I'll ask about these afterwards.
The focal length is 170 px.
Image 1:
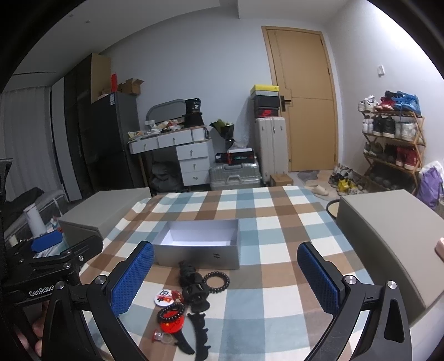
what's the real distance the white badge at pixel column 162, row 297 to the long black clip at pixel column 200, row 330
10 cm
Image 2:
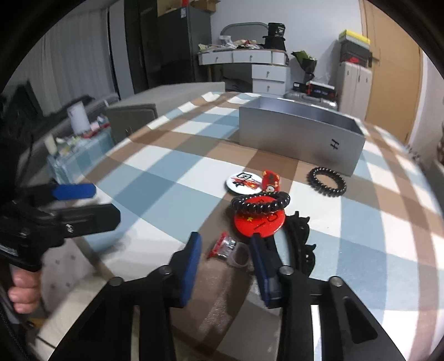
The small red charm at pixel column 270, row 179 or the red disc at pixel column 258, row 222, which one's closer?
the red disc
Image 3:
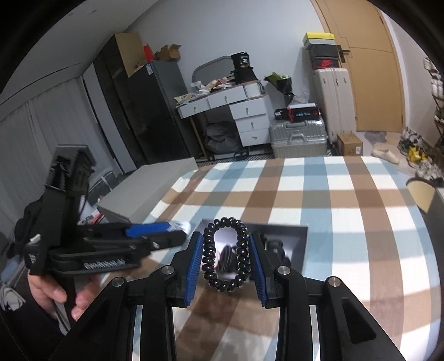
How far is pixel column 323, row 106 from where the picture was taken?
119 cm
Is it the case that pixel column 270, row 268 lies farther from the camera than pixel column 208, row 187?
no
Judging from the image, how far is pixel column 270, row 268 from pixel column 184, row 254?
5 cm
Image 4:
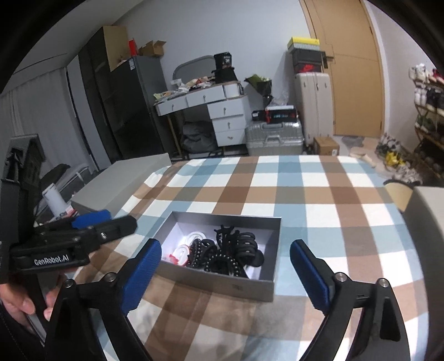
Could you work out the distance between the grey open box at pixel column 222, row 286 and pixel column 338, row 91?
217 cm
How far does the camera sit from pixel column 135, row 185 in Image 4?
51 cm
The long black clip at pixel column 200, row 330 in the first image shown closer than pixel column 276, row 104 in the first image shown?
yes
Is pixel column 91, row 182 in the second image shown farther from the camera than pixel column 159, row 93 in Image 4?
no
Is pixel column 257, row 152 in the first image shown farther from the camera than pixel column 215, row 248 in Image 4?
yes
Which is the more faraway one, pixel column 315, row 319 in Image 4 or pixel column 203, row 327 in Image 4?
pixel column 203, row 327 in Image 4
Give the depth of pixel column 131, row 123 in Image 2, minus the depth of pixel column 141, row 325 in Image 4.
33 cm
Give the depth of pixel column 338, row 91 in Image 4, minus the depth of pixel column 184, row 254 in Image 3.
130 cm
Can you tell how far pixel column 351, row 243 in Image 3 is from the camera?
22 cm
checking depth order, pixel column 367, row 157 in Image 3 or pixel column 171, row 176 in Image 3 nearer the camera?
pixel column 367, row 157 in Image 3
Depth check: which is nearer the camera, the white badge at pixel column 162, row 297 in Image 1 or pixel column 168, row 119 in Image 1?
the white badge at pixel column 162, row 297 in Image 1
